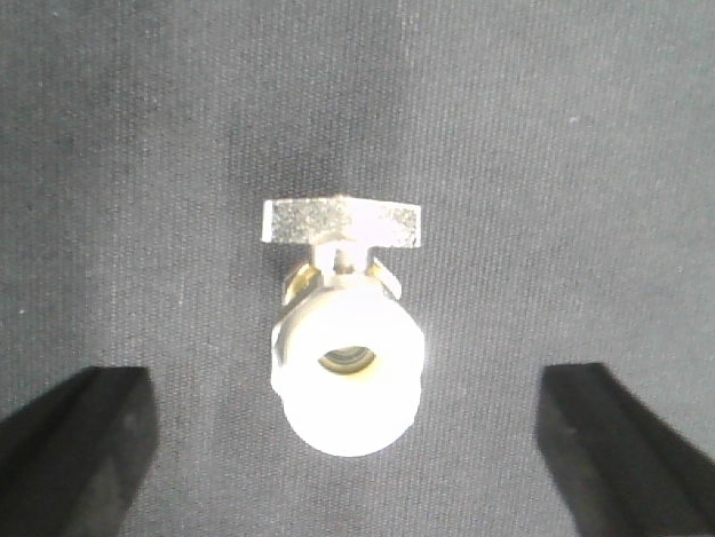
Q: Can you estimate how far the spot at pixel 311,350 is from the spot at pixel 677,94? Use centimetres.
A: Best guess: 16.0 cm.
Q: Camera distance of the spot at pixel 677,94? Use centimetres.
A: About 19.3 cm from the camera.
Q: distance camera the spot at pixel 311,350
Use centimetres.
A: Depth: 11.7 cm.
Q: Camera-to-spot at pixel 161,149 range? Use centimetres.
A: 18.2 cm from the camera.
